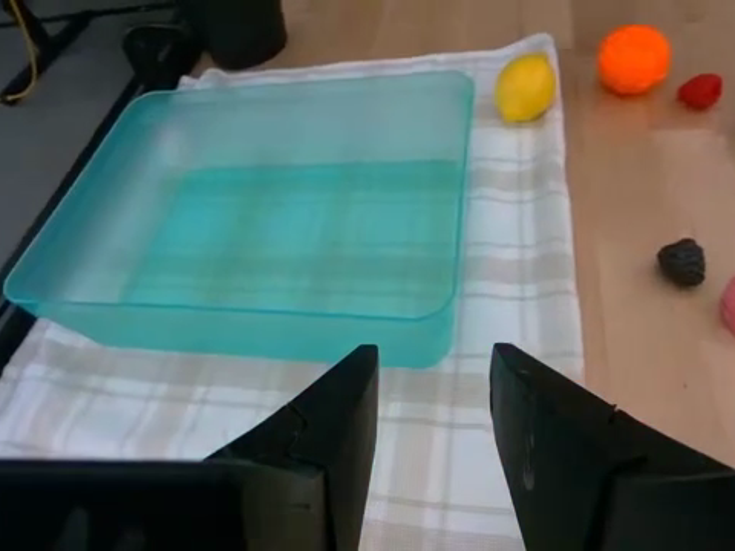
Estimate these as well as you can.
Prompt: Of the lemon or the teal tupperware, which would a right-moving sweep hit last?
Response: the lemon

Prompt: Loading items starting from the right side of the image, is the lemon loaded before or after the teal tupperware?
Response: before

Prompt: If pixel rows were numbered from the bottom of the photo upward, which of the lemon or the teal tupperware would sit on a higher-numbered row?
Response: the lemon

